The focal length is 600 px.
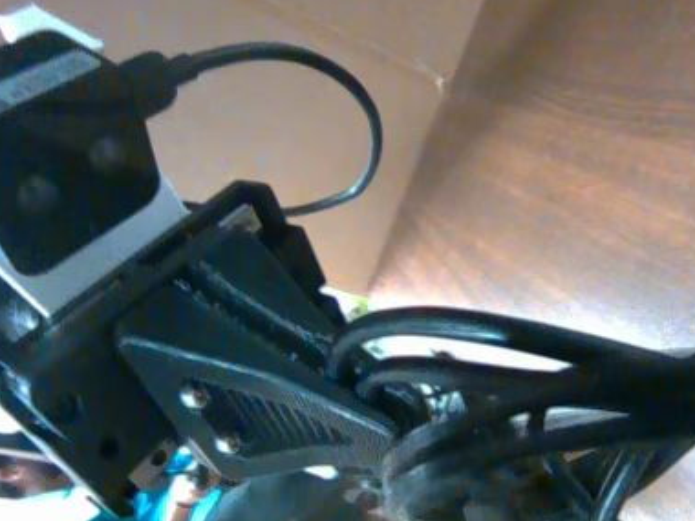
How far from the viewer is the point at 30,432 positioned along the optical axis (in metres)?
0.160

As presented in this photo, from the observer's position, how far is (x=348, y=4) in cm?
92.5

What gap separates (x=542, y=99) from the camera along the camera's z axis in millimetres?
698

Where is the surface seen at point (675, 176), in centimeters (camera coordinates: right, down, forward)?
(26.9, -7.0, 46.1)

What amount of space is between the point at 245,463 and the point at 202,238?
2.68 inches

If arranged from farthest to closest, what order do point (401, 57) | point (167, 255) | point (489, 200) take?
point (401, 57) → point (489, 200) → point (167, 255)

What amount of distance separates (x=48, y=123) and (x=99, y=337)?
0.055m

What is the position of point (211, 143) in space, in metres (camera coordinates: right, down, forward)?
(-0.209, -0.182, 0.966)

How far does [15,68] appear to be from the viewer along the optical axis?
14.1 cm

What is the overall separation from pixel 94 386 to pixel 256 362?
0.047 meters

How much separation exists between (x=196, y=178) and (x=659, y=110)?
70.0 cm

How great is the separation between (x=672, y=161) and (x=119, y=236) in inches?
17.85

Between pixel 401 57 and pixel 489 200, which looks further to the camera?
pixel 401 57

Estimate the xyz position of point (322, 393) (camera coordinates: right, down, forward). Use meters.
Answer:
(-0.006, 0.032, 0.143)

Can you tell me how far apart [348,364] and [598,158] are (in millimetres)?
504

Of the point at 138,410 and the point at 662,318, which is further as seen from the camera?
the point at 662,318

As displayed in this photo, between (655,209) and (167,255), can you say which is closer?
(167,255)

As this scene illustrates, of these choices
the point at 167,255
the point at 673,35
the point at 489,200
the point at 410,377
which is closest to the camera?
the point at 410,377

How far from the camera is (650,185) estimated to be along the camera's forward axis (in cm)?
48.5

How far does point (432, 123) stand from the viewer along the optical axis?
1017 millimetres

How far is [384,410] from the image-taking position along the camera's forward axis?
14.0 cm

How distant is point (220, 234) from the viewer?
0.598 feet

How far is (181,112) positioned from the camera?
3.086 feet
